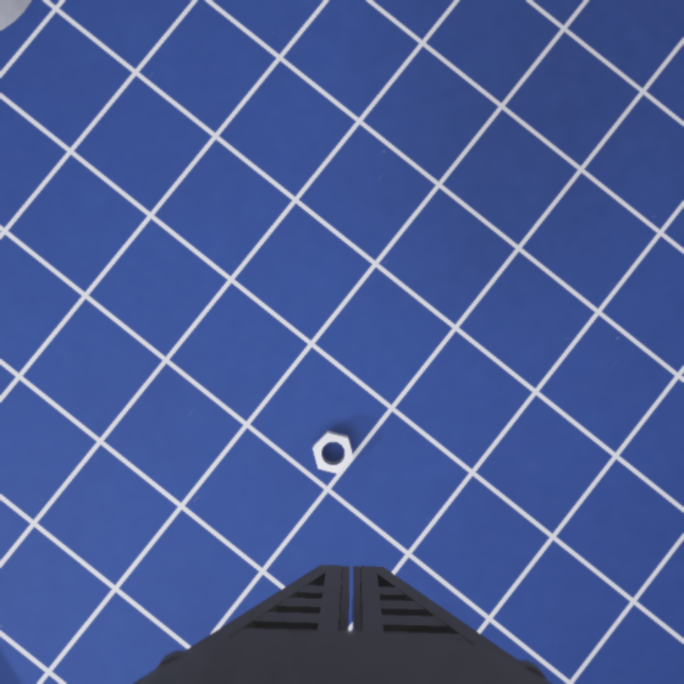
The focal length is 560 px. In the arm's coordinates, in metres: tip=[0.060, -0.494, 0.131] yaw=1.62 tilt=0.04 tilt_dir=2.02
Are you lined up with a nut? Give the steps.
Nut: at (340, 463)
Going straight down, the gripper lands at: (340, 448)
Gap right in the image: about 0.000 m
Gap up in the image: about -0.006 m
Image right, in the arm's axes = (cos(yaw), sin(yaw)) = (cos(1.62), sin(1.62)) = (-0.049, 0.999)
Image up, in the arm's axes = (-sin(yaw), cos(yaw)) = (-0.999, -0.049)
Move = gap right * image right + gap up * image up = 0.000 * (-0.049, 0.999) + (-0.006) * (-0.999, -0.049) = (0.006, 0.000) m
Goal = tip + move = (0.060, -0.494) + (0.006, 0.000) = (0.066, -0.494) m
Distance to move = sqrt(0.006^2 + 0.000^2) = 0.006 m
Lined up (within 0.02 m)? 0.006 < 0.02, so yes
